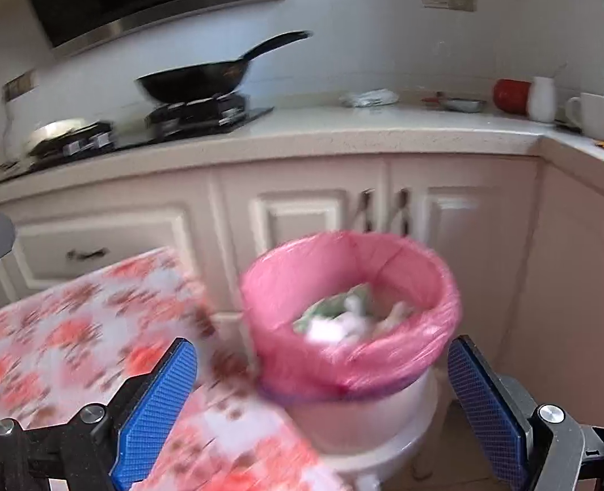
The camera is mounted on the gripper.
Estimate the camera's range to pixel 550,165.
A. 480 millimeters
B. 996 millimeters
A
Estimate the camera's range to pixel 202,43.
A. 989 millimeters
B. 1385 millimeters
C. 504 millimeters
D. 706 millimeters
A
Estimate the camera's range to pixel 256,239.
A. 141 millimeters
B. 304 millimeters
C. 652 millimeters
C
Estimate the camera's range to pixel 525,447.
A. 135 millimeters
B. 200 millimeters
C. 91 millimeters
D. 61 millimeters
D
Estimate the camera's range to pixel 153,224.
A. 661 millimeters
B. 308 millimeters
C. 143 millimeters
A
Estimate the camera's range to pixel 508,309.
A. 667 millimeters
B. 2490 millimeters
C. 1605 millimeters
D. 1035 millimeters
A
